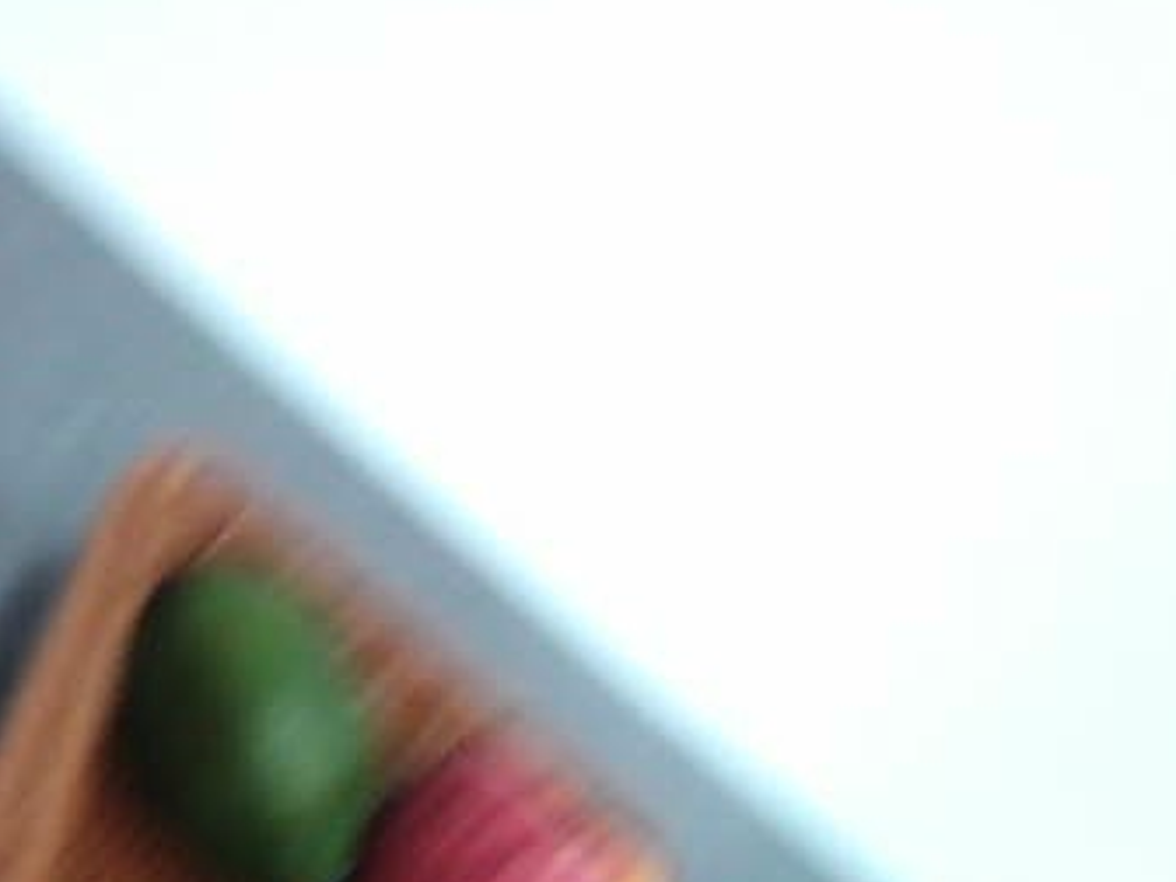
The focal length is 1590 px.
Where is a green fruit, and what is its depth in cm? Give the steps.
Position in the image: (243, 712)
Opposite edges: (169, 815), (335, 649)
Size in pixels = √((335 − 169)² + (815 − 649)²) = 235 px
True size ≈ 5.4 cm
Distance from the camera = focal length × true size / size in pixels = 1590 × 5.4 / 235 = 36.5 cm
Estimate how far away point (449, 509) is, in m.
0.753
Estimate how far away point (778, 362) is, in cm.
72.8
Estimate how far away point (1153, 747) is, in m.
0.830
